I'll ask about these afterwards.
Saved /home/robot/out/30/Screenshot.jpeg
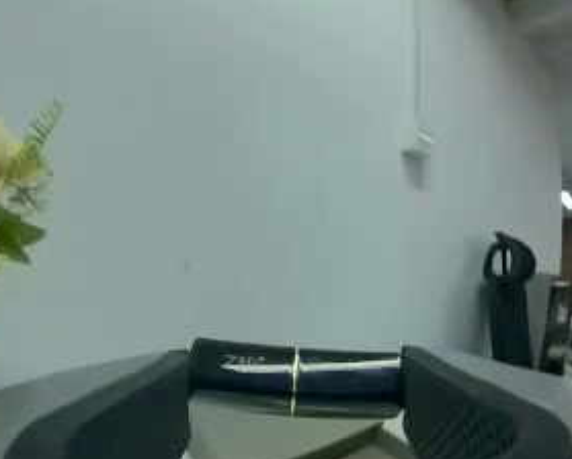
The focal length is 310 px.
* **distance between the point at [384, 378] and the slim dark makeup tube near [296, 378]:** 27 mm
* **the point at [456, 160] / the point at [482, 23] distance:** 817 mm
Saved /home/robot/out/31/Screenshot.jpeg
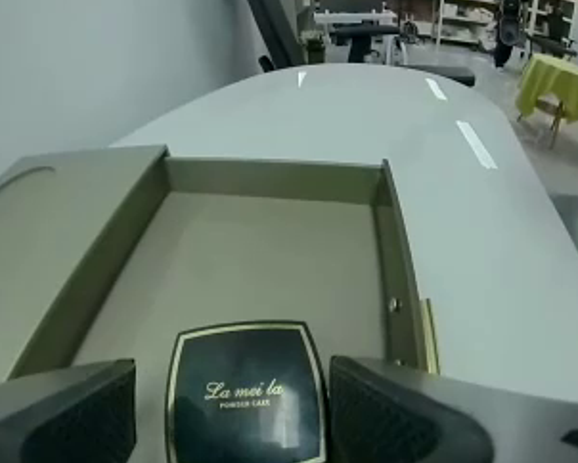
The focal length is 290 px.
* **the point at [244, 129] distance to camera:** 342 mm
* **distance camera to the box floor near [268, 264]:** 191 mm
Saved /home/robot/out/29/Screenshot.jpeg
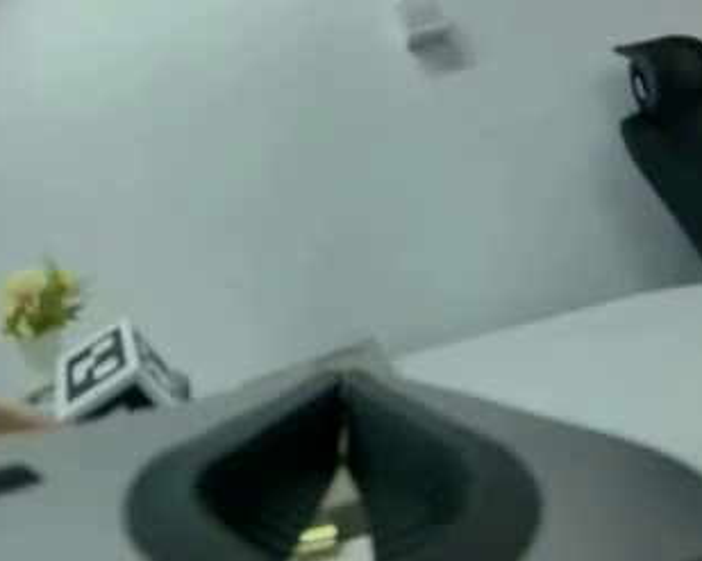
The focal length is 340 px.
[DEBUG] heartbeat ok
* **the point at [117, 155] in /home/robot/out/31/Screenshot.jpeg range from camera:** 211 mm
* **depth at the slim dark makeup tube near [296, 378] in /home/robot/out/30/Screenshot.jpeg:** 90 mm
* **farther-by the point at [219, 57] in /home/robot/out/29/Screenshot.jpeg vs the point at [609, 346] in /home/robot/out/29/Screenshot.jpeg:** 194 mm
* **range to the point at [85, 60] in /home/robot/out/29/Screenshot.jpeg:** 557 mm
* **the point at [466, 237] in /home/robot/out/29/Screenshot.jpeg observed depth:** 629 mm
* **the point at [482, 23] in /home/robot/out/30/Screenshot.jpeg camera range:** 1086 mm
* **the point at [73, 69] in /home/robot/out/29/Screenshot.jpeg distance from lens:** 558 mm
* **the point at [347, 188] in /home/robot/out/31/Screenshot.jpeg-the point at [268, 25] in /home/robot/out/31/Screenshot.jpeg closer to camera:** The point at [347, 188] in /home/robot/out/31/Screenshot.jpeg
